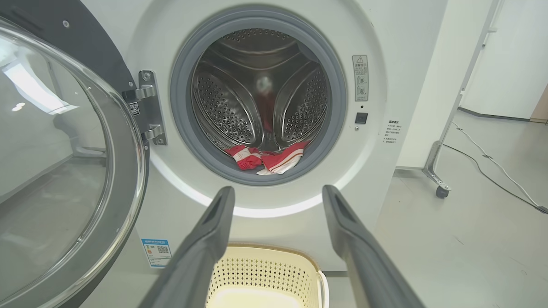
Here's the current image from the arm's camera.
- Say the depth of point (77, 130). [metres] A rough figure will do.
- It's 0.27 metres away.
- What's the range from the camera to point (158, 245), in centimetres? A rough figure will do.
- Roughly 54 centimetres from the viewpoint.
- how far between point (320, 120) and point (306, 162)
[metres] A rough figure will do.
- It's about 0.10 metres.
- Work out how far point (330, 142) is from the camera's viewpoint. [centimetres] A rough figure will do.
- 44 centimetres or so.
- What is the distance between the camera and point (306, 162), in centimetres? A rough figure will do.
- About 46 centimetres.
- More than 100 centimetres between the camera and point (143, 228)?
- No
